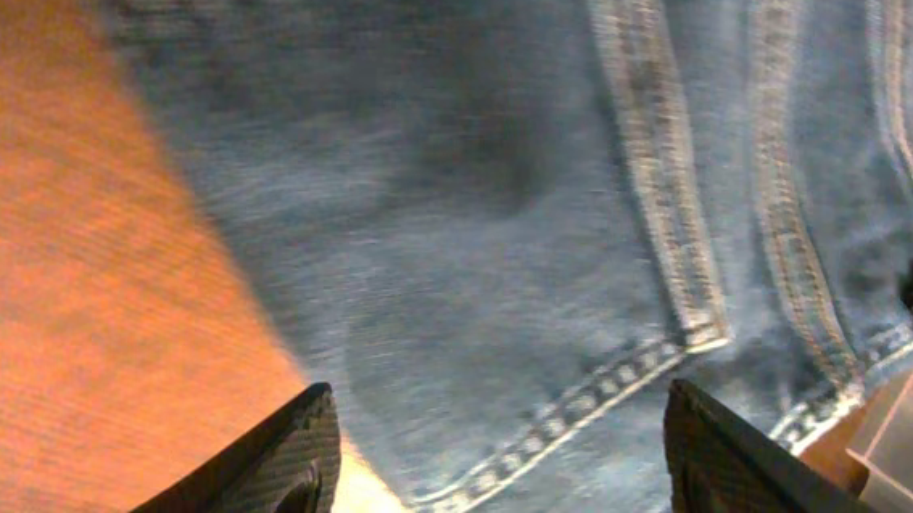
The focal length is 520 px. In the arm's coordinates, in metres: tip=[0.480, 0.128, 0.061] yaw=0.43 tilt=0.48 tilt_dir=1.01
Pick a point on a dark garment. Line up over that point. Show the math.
Dark garment: at (570, 156)
Spot straight below the gripper: (407, 290)
Error right in the image ~ 0.055 m
Error up in the image ~ 0.040 m
Image right, in the arm's axes = (cos(yaw), sin(yaw)) = (cos(0.43), sin(0.43)) = (0.909, 0.417)
Image up, in the arm's axes = (-sin(yaw), cos(yaw)) = (-0.417, 0.909)
Move = error right * image right + error up * image up = 0.055 * (0.909, 0.417) + 0.040 * (-0.417, 0.909) = (0.033, 0.059) m
Target = tip + move = (0.480, 0.128) + (0.033, 0.059) = (0.513, 0.187) m
Length of the move = sqrt(0.033**2 + 0.059**2) = 0.068 m
Lined up before moving (within 0.02 m)? 0.068 >= 0.02, so no
